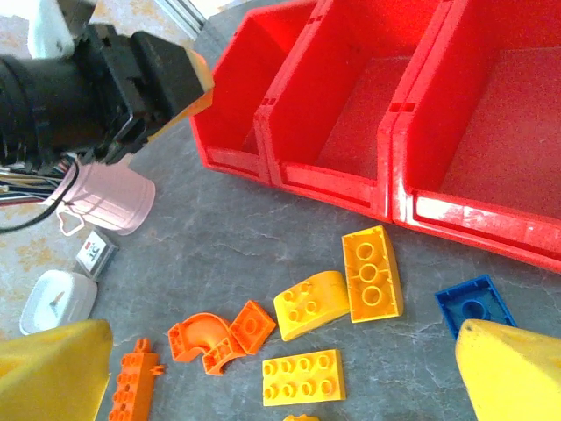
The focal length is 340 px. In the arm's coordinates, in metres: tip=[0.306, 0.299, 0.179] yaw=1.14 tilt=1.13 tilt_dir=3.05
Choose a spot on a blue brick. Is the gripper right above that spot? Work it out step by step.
Blue brick: pixel (474, 298)
Spot straight below the gripper: (439, 382)
Offset right in the image ≈ 0.033 m
Offset up in the image ≈ 0.043 m
Image right, in the arm's axes = (cos(yaw), sin(yaw)) = (cos(1.14), sin(1.14)) = (0.418, 0.909)
Image up, in the arm's axes = (-sin(yaw), cos(yaw)) = (-0.909, 0.418)
Move = offset right * image right + offset up * image up = 0.033 * (0.418, 0.909) + 0.043 * (-0.909, 0.418) = (-0.025, 0.048) m
Target = tip + move = (0.306, 0.299) + (-0.025, 0.048) = (0.281, 0.347) m
Length of the move = sqrt((-0.025)^2 + 0.048^2) = 0.054 m
Lined up (within 0.02 m)? 0.054 >= 0.02, so no
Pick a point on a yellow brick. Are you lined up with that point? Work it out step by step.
Yellow brick: pixel (307, 377)
Spot straight below the gripper: (439, 382)
Offset right in the image ≈ -0.087 m
Offset up in the image ≈ 0.007 m
Image right, in the arm's axes = (cos(yaw), sin(yaw)) = (cos(1.14), sin(1.14)) = (0.418, 0.909)
Image up, in the arm's axes = (-sin(yaw), cos(yaw)) = (-0.909, 0.418)
Move = offset right * image right + offset up * image up = -0.087 * (0.418, 0.909) + 0.007 * (-0.909, 0.418) = (-0.043, -0.076) m
Target = tip + move = (0.306, 0.299) + (-0.043, -0.076) = (0.263, 0.223) m
Length of the move = sqrt((-0.043)^2 + (-0.076)^2) = 0.087 m
Lined up (within 0.02 m)? 0.087 >= 0.02, so no
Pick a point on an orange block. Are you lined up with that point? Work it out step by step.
Orange block: pixel (254, 324)
Spot straight below the gripper: (439, 382)
Offset right in the image ≈ -0.135 m
Offset up in the image ≈ 0.050 m
Image right, in the arm's axes = (cos(yaw), sin(yaw)) = (cos(1.14), sin(1.14)) = (0.418, 0.909)
Image up, in the arm's axes = (-sin(yaw), cos(yaw)) = (-0.909, 0.418)
Move = offset right * image right + offset up * image up = -0.135 * (0.418, 0.909) + 0.050 * (-0.909, 0.418) = (-0.102, -0.102) m
Target = tip + move = (0.306, 0.299) + (-0.102, -0.102) = (0.204, 0.197) m
Length of the move = sqrt((-0.102)^2 + (-0.102)^2) = 0.144 m
Lined up (within 0.02 m)? 0.144 >= 0.02, so no
